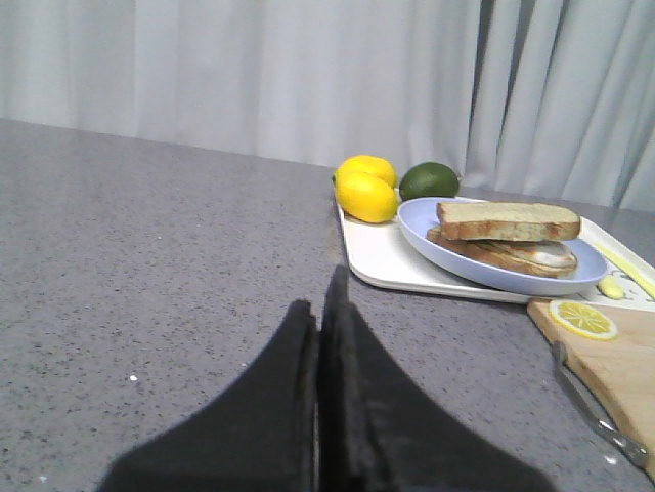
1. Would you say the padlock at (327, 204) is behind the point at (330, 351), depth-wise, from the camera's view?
I can't answer that: there isn't a padlock in the photo.
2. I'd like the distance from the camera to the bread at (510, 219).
Approximately 0.505 m.
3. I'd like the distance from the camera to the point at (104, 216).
Approximately 0.524 m.
